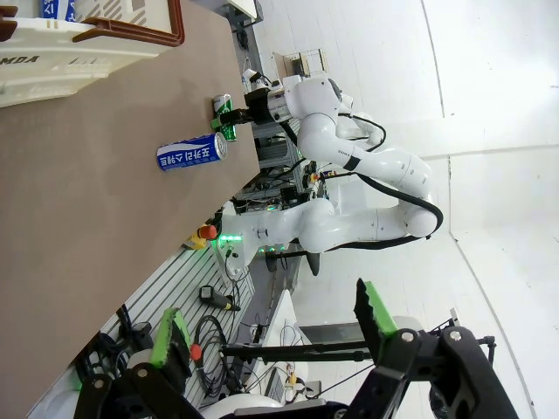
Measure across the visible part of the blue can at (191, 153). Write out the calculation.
True size ≈ 4.7 cm
Opposite edges: (189, 140), (194, 164)
Size in the image = √((194 - 189)² + (164 - 140)²) = 25 px
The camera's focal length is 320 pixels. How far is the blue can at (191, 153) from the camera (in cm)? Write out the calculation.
Depth = focal length × true size / size in the image = 320 × 4.7 / 25 = 60.2 cm
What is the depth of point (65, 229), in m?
0.358
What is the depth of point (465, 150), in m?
3.626
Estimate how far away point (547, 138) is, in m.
3.051
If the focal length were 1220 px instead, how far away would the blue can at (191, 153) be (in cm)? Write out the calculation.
Depth = focal length × true size / size in the image = 1220 × 4.7 / 25 = 229.4 cm
